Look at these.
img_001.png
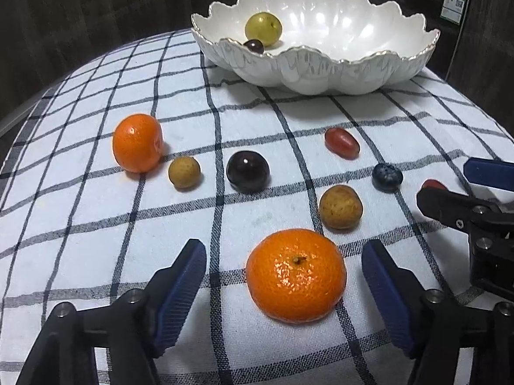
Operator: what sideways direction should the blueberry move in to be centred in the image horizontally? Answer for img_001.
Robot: left
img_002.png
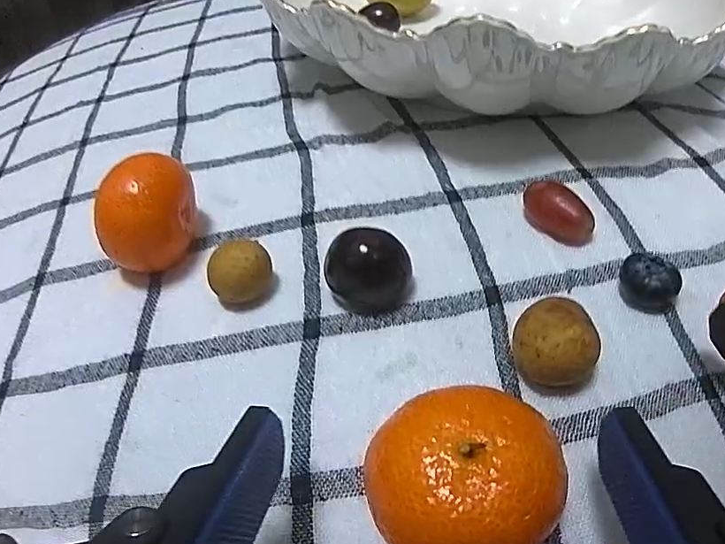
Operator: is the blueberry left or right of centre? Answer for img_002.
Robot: right
